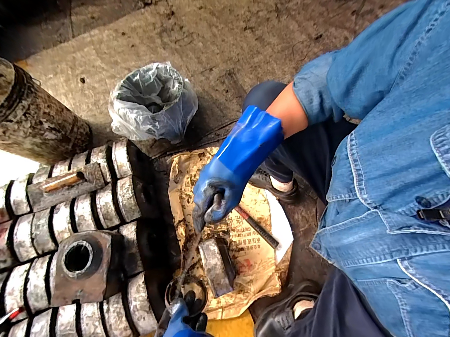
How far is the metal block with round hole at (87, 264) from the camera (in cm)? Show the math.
Endpoints: (89, 230), (88, 302)
Physical size ≈ 21.6 cm
Size in the image = sqrt((89 - 88)^2 + (302 - 230)^2) = 72 px
Focal length ≈ 190 px
Distance from the camera = focal length * physical size / size in the image = 190 * 21.6 / 72 = 57.0 cm
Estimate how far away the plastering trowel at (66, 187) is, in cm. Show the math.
Endpoints: (29, 199), (102, 174)
Physical size ≈ 27.1 cm
Size in the image = sqrt((102 - 29)^2 + (199 - 174)^2) = 77 px
Distance from the camera = focal length * physical size / size in the image = 190 * 27.1 / 77 = 66.9 cm
